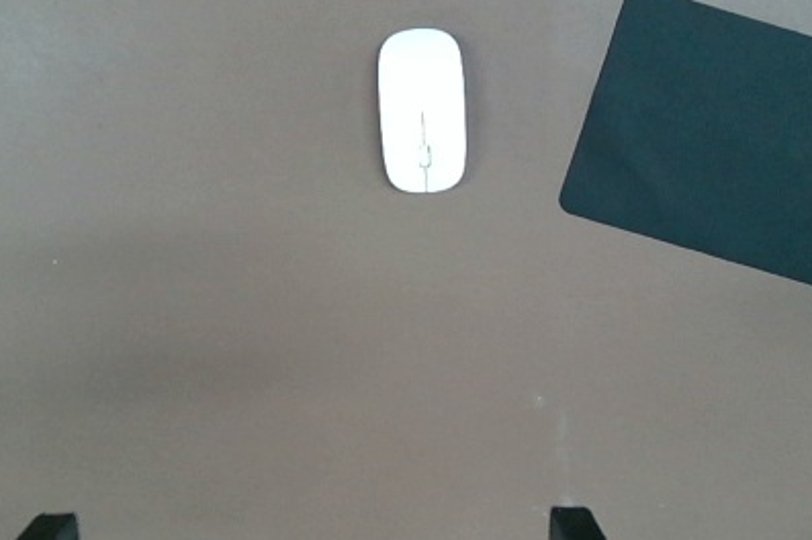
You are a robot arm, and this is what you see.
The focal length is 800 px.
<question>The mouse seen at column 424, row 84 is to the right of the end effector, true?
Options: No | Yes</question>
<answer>Yes</answer>
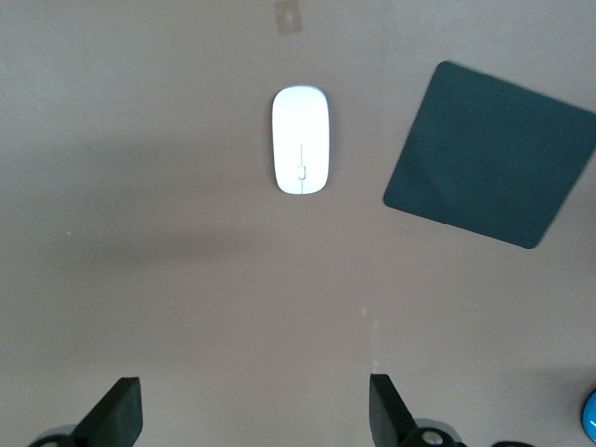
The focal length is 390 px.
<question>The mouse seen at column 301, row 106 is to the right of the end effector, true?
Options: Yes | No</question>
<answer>Yes</answer>
